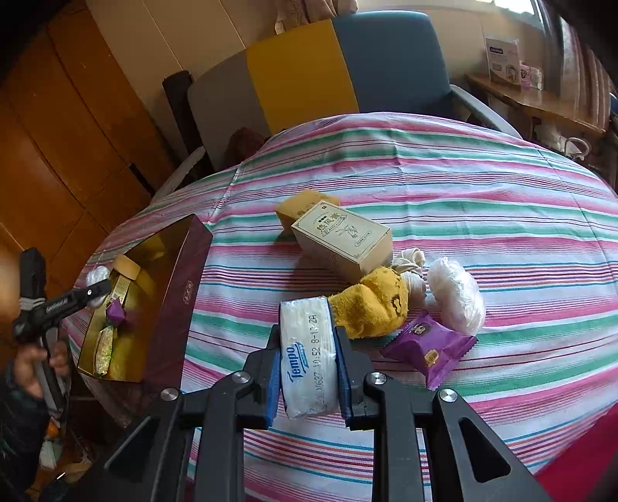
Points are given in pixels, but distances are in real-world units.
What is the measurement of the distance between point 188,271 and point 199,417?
0.905 feet

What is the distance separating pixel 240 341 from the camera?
0.24 metres

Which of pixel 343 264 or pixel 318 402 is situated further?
pixel 343 264

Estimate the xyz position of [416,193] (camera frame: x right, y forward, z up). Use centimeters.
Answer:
(15.3, 29.4, 10.7)

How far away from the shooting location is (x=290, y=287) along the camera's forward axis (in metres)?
0.27

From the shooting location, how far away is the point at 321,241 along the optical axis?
22.9cm

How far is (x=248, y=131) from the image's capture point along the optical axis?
862 mm

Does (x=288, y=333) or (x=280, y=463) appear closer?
(x=288, y=333)

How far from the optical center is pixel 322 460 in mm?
148

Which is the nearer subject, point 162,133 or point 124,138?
point 124,138

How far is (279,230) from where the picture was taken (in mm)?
336

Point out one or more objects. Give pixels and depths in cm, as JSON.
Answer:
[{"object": "beige cardboard box", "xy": [343, 239], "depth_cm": 22.0}, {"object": "open box", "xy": [169, 293], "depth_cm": 25.3}, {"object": "white tissue pack", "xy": [309, 355], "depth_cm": 9.1}, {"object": "striped tablecloth", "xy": [482, 185], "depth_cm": 26.1}, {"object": "fuzzy yellow sock", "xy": [370, 304], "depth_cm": 16.3}, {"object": "purple snack wrapper", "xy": [429, 347], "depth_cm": 14.7}]

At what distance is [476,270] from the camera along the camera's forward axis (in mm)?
204

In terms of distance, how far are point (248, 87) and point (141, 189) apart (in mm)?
872

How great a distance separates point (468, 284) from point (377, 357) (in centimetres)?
10.1

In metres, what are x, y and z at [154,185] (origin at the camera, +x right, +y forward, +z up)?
(-0.942, 1.187, 0.526)

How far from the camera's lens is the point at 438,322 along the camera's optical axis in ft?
0.62

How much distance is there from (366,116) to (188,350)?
18.80 inches
